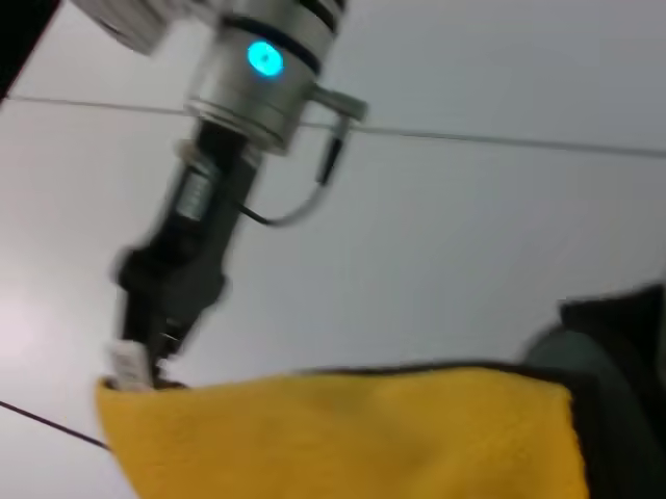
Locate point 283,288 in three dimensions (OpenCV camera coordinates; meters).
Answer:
(-0.041, 0.035, 0.616)

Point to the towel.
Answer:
(343, 436)

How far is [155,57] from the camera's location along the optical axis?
0.799 m

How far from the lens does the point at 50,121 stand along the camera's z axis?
2.677 ft

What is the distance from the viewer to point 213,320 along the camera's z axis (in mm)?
627

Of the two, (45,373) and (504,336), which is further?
(45,373)

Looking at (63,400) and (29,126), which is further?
(29,126)

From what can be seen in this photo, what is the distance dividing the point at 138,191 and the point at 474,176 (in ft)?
1.225

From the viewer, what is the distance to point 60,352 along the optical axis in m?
0.674

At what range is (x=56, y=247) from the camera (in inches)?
28.72

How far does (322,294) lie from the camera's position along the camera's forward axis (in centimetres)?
60.0

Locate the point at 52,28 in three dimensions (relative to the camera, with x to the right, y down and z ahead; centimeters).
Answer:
(-38.4, -31.5, 89.9)

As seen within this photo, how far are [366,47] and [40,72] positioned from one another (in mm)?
463

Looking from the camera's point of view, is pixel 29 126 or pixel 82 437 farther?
pixel 29 126

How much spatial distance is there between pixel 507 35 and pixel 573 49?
6.7 centimetres

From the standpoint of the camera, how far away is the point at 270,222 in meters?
0.647

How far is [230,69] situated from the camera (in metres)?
0.351

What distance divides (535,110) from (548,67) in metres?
0.050
